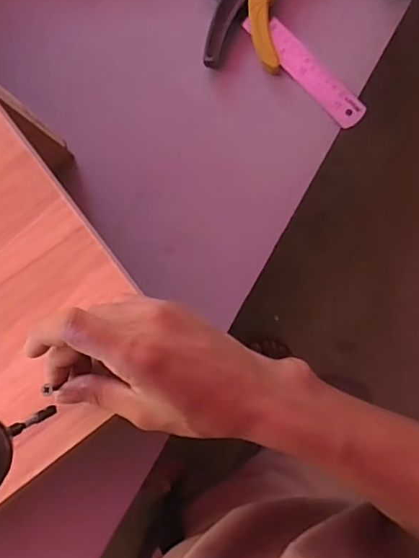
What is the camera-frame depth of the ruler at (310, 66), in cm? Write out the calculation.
Edge pixels: (270, 27), (361, 119)
Physical size parallel to the image plane ≈ 13.1 cm
Apparent size = sqrt((361 - 270)^2 + (119 - 27)^2) = 129 px
Focal length ≈ 530 px
Depth = focal length * physical size / apparent size = 530 * 13.1 / 129 = 53.8 cm
